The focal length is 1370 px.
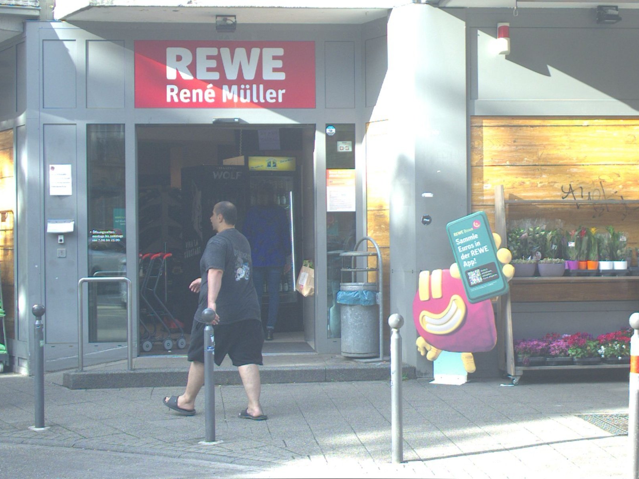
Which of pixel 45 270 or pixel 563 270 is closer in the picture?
pixel 563 270

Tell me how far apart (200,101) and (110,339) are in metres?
2.51

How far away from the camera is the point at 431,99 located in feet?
41.5

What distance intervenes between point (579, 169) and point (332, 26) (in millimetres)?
2873

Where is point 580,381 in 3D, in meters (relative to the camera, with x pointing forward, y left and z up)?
(12.69, -2.42, -1.31)

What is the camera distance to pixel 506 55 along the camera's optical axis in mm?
12706

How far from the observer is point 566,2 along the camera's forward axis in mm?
11121

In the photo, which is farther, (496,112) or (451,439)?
(496,112)

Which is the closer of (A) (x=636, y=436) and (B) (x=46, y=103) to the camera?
(A) (x=636, y=436)

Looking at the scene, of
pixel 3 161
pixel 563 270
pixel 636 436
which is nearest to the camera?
pixel 636 436

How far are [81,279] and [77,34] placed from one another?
7.87 ft

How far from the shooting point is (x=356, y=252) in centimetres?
1383

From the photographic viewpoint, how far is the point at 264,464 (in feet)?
29.5

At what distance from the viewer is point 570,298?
1281 cm

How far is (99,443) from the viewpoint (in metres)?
9.95

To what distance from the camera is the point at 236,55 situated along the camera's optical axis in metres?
13.7

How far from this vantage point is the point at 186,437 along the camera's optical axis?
10004 mm

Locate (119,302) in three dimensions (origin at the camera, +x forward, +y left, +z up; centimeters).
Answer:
(1352, 197, -62)

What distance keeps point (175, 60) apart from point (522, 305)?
4170 millimetres

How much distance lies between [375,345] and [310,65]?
2.88 metres

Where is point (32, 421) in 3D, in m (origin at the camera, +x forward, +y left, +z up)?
(10.79, 2.26, -1.43)

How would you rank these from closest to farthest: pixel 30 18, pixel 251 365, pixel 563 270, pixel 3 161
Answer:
pixel 251 365
pixel 563 270
pixel 30 18
pixel 3 161

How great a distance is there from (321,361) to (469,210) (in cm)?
209
